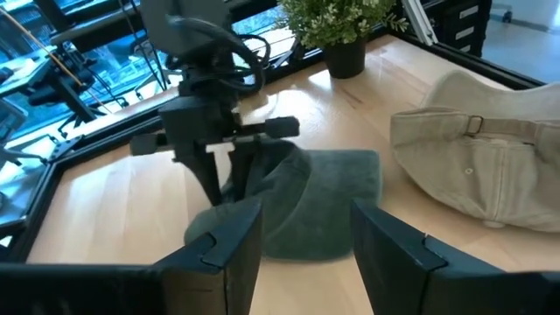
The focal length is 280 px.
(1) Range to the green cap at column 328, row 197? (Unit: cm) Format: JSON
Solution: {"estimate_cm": 30.7}
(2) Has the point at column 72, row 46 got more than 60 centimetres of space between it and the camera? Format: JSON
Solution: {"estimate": true}
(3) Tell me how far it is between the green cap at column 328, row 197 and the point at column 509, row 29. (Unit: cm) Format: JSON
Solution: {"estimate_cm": 233.9}
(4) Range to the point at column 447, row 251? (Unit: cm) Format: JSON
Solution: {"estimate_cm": 6.4}
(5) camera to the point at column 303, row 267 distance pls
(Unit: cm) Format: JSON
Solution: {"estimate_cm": 28.4}
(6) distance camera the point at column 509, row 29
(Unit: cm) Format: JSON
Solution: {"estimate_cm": 187.8}
